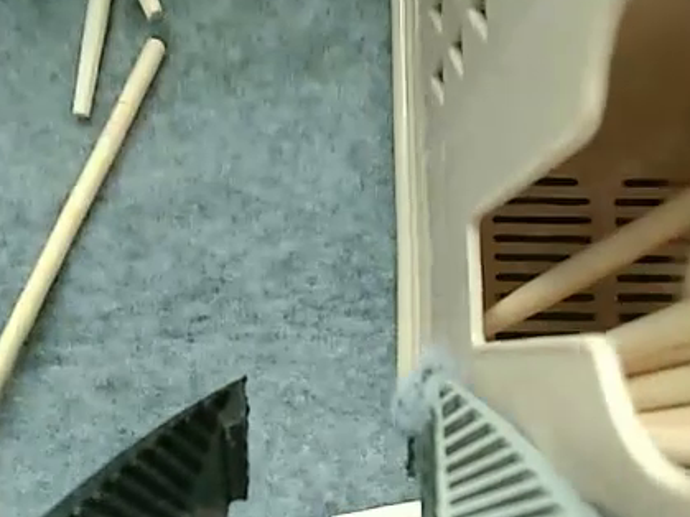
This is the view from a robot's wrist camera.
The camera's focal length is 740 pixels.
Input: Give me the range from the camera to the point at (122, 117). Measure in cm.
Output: Approx. 19.2 centimeters
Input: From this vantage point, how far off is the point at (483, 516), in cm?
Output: Approx. 9.6 centimeters
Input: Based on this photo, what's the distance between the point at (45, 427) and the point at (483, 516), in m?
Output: Approx. 0.128 meters
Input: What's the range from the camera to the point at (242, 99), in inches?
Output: Approx. 7.8 inches
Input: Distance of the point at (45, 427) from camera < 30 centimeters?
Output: Yes
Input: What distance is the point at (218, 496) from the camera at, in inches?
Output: Approx. 4.6 inches
